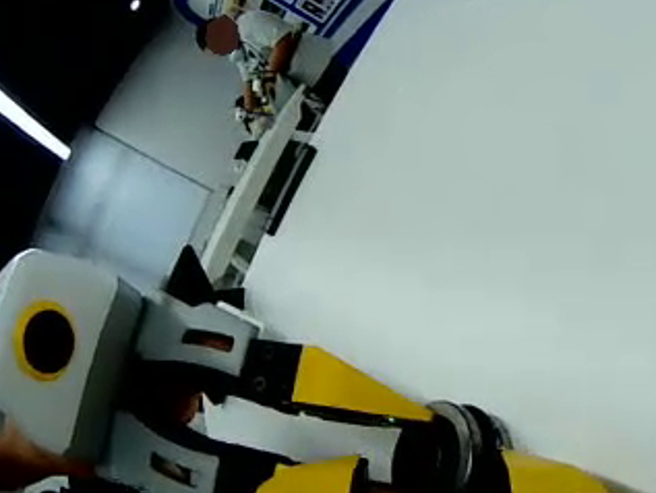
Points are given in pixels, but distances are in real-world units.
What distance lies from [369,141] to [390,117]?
34 mm

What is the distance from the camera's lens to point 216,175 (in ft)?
13.751

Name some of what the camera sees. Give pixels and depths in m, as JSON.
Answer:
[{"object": "metal wheel", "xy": [458, 460], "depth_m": 0.113}]

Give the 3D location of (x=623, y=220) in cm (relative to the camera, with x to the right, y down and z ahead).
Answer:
(9.3, -0.9, 11.7)

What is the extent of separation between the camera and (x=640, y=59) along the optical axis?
0.134m

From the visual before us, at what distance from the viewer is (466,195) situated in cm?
21.5

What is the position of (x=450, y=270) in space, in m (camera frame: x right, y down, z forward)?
(0.057, 0.011, 0.199)

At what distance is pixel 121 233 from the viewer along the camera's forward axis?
3.992m

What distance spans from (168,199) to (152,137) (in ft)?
2.132

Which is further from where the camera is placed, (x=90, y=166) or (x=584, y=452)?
(x=90, y=166)

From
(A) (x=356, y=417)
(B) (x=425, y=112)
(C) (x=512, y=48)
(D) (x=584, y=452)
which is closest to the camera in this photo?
(D) (x=584, y=452)

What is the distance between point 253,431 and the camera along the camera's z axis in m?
0.367

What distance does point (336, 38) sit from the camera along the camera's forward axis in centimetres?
328.2

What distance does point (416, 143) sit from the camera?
31.3 centimetres

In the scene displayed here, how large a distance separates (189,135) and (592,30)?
4.371 meters

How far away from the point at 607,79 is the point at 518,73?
3.14 inches

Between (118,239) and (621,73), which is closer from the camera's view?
(621,73)

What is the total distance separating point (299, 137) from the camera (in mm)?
2101
